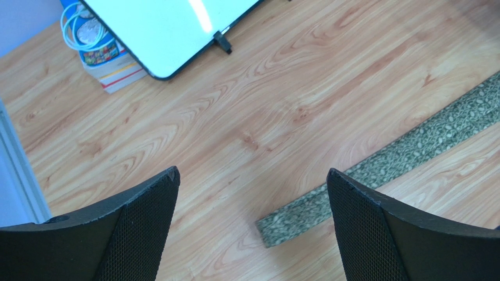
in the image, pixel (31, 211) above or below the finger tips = Below.
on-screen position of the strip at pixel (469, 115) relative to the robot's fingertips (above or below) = Above.
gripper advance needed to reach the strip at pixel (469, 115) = 18 centimetres.
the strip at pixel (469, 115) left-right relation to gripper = Right.
